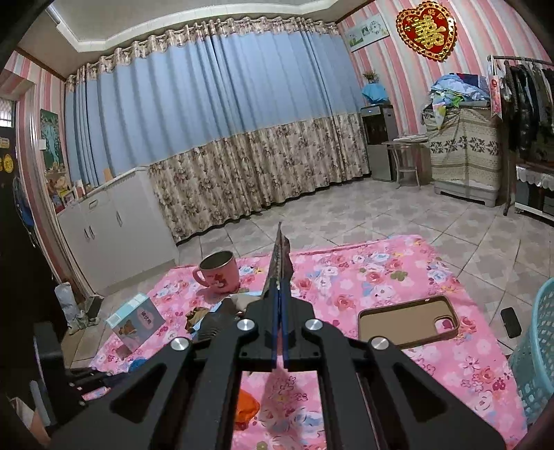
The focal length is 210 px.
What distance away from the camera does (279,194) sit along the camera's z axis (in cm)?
257.5

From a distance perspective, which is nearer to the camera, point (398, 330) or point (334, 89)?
point (398, 330)

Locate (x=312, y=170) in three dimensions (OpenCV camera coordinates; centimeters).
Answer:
(44.0, -72.4, 264.1)

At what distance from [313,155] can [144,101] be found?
2139mm

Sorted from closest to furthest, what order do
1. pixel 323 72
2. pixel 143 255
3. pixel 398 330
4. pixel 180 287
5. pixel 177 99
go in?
pixel 398 330
pixel 180 287
pixel 143 255
pixel 177 99
pixel 323 72

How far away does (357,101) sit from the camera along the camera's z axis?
2495 millimetres

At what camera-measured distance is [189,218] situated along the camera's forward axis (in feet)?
7.316

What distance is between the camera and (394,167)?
235.7cm

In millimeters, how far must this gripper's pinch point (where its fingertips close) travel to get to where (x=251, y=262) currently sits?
399

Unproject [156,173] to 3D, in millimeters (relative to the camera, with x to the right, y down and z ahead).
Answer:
(-1276, -564, 1940)

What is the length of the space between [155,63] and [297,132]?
1.941 m

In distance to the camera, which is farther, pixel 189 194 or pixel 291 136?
pixel 291 136

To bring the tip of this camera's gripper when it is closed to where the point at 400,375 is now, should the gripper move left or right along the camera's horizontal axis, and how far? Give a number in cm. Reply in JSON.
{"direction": "right", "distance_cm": 4.0}

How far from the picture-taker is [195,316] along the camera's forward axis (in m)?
0.309

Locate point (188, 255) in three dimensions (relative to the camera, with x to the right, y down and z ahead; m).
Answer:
(-0.840, 0.267, 1.875)

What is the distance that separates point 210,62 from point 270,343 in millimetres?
2685

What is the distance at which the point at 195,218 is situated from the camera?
2.255 metres

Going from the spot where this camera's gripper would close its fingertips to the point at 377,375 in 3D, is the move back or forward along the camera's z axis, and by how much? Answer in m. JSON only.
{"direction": "back", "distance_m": 0.078}

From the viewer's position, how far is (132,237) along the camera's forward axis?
148.6cm

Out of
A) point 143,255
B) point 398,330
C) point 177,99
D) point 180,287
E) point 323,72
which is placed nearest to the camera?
point 398,330

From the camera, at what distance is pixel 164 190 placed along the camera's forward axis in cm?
202.4

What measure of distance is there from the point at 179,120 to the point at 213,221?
120.0 cm

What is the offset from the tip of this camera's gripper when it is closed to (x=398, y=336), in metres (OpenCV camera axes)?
(0.158, 0.108, 0.094)

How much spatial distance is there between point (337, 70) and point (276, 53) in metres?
0.887

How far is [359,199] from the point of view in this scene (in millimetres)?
2150

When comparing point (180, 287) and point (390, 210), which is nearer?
point (180, 287)

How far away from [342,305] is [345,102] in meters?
2.933
